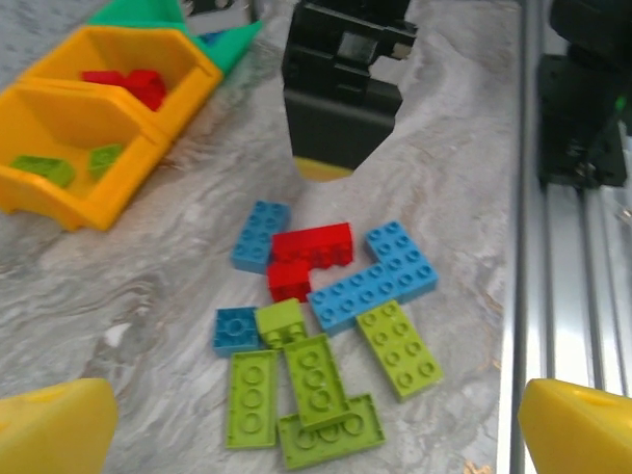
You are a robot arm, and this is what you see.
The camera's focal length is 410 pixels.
What is the distance between the camera and the light blue brick near [358, 293]?
30.5 centimetres

sideways offset the studded blue brick near [267, 220] vs gripper
4.2 centimetres to the left

Should the hand be moved left or right to match up with the lime green brick near [411, 368]?
right

depth from camera for the lime green brick near [411, 368]
26.8 centimetres

What's the sideways correction so the jaws line up with the light blue brick near [358, 293]?
3.2 centimetres to the right

